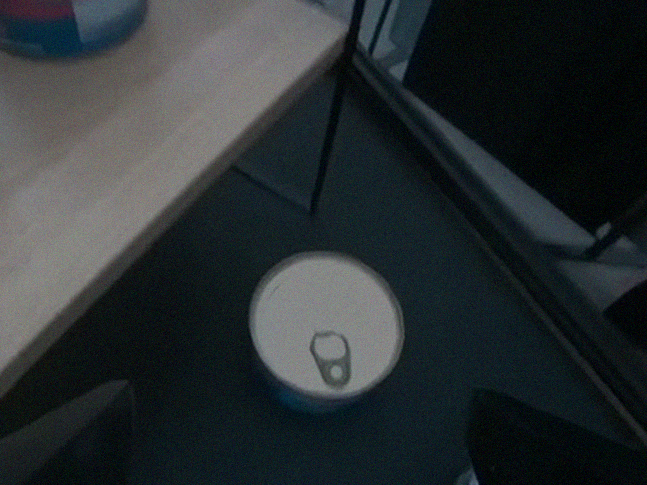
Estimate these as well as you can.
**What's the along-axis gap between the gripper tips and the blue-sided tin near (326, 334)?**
roughly 185 mm

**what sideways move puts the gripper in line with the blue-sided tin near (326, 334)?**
right by 29 mm

